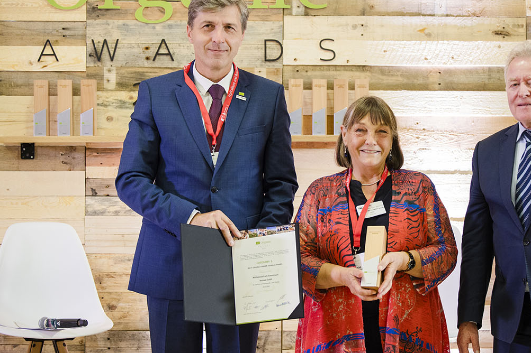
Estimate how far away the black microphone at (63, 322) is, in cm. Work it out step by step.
Edge pixels: (38, 321), (87, 324)
Physical size across the line of sight: about 22.5 cm
Size in the image = sqrt((87 - 38)^2 + (324 - 321)^2) = 49 px
Focal length: about 590 px
Distance = focal length * physical size / size in the image = 590 * 22.5 / 49 = 270.9 cm
